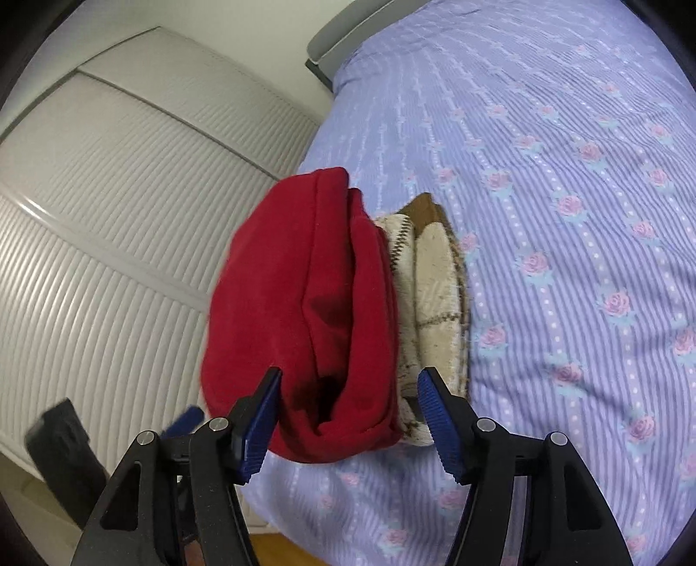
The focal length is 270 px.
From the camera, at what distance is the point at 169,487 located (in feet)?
0.162

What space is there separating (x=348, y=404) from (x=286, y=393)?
0.079 ft

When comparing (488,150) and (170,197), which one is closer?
(488,150)

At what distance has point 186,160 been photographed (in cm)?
108.7

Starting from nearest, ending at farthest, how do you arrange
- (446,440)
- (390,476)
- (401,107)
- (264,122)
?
(446,440) < (390,476) < (401,107) < (264,122)

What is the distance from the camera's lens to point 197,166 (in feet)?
3.720

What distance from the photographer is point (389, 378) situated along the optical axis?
0.103 meters

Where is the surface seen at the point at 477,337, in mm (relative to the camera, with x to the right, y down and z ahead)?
(92, 27, 182)

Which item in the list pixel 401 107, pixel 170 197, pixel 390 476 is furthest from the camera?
pixel 170 197

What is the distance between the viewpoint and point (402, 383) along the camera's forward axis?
0.517 feet

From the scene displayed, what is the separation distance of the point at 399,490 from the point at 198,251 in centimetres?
124.9

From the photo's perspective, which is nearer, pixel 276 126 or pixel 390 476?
pixel 390 476

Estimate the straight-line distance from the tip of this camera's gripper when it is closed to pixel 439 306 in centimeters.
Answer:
8.0

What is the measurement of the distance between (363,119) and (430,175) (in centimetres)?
40.1

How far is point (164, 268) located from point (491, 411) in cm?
123.3

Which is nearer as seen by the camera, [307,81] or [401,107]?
[401,107]

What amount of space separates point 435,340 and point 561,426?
0.107 metres

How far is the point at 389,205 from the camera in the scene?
314mm

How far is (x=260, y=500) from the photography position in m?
0.287

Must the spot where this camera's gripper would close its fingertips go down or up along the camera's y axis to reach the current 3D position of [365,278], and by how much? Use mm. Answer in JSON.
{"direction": "up", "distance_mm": 47}

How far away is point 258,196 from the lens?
140.0 centimetres

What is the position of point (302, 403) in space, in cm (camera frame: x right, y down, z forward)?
(-1.9, 3.9, 9.6)

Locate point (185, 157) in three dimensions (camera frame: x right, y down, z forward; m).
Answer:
(-0.899, -0.765, 1.083)

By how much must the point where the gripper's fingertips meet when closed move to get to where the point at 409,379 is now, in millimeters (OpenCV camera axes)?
(34, 12, 30)

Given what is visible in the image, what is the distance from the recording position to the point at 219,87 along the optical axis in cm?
126.4

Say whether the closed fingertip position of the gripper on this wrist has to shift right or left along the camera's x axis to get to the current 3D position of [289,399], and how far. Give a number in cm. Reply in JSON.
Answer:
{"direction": "left", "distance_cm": 2.5}

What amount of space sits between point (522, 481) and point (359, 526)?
0.481ft
